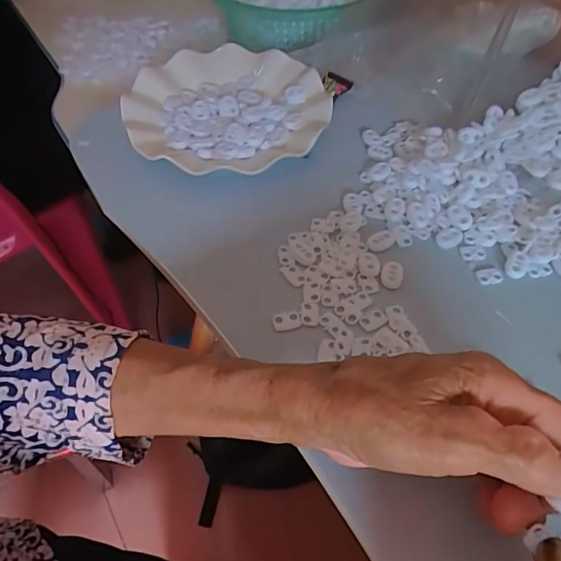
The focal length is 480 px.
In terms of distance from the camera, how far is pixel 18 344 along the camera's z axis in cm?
26.2

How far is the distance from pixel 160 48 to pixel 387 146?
445 millimetres

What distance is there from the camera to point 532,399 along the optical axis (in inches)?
7.92

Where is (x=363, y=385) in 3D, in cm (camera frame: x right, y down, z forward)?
(3.4, 4.3, 19.8)

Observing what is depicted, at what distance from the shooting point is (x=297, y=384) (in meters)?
0.209

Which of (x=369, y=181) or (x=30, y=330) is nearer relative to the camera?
(x=30, y=330)

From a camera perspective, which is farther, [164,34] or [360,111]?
[164,34]

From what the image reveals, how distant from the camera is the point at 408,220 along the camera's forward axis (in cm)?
37.0

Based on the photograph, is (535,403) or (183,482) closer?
(535,403)

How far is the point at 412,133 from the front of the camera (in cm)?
43.1

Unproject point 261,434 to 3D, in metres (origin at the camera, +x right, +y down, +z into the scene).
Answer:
(-0.009, 0.073, 0.226)

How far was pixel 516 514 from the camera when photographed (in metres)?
0.202

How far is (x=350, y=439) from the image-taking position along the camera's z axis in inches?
7.70

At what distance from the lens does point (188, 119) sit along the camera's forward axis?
42.2 cm

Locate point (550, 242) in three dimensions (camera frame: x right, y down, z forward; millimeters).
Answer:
(199, -28, 353)

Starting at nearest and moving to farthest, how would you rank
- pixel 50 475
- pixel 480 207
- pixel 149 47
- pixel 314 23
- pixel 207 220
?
1. pixel 480 207
2. pixel 207 220
3. pixel 314 23
4. pixel 149 47
5. pixel 50 475

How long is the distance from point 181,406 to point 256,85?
33.8cm

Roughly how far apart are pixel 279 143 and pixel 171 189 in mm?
101

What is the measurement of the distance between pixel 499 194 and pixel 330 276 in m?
0.159

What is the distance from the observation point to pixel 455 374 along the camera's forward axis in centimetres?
19.8

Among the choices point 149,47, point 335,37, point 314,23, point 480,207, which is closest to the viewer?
point 480,207

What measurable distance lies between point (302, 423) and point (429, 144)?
0.942 ft

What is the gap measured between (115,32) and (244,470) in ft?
2.587
